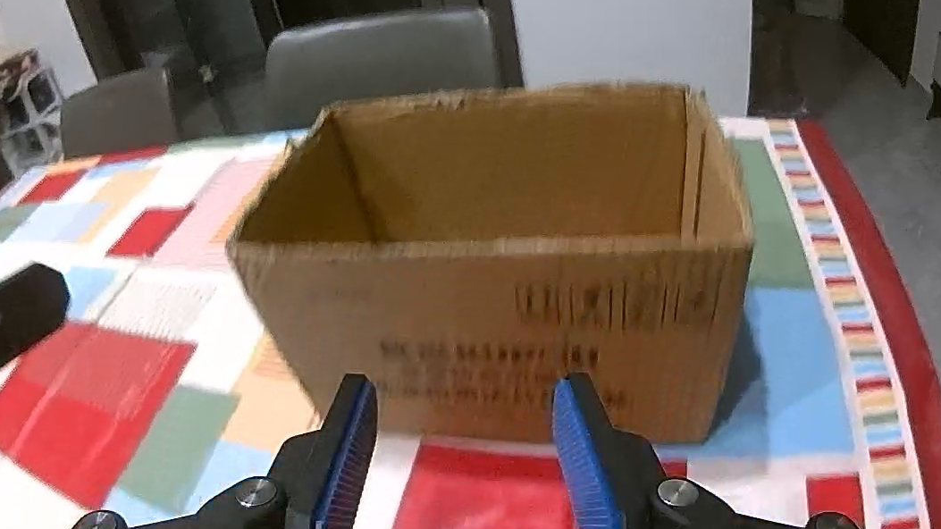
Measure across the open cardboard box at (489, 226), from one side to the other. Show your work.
Actual span: about 20.4 cm
Opposite edges: (489, 89), (489, 440)
Span in pixels = 440 - 89 = 351 px
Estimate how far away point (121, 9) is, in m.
1.61
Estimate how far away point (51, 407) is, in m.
0.38
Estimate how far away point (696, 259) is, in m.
0.19
